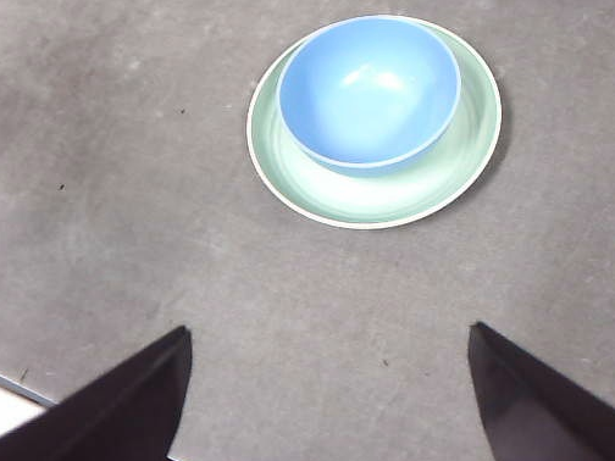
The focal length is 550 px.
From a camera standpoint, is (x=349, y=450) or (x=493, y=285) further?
(x=493, y=285)

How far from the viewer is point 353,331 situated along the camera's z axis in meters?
0.39

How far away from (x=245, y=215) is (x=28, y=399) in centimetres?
20.7

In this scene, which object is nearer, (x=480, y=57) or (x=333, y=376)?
(x=333, y=376)

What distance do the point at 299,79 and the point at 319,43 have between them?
1.34 inches

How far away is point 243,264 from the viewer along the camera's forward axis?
1.403 feet

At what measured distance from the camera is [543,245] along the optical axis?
15.38 inches

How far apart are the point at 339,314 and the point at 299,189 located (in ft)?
0.35

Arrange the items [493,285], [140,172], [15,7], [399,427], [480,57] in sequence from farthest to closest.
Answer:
1. [15,7]
2. [140,172]
3. [480,57]
4. [493,285]
5. [399,427]

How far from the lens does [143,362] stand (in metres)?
0.10

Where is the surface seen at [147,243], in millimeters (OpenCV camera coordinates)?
(-129, 10, 450)

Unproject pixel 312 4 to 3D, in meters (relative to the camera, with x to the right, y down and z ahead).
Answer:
(0.005, -0.219, 0.525)

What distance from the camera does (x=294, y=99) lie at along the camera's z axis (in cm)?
43.2

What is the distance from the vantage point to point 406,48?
17.17 inches

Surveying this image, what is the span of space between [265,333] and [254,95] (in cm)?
19.7

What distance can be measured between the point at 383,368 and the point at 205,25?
36.9cm

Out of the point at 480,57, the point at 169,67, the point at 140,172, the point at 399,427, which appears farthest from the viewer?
the point at 169,67

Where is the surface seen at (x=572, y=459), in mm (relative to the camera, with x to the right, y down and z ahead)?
(38, 33, 80)

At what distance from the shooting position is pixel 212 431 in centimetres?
38.2

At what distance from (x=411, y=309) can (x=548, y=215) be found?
0.405 ft

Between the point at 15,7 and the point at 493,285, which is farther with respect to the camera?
the point at 15,7

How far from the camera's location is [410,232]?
41.3 cm

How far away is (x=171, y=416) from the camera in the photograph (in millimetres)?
112
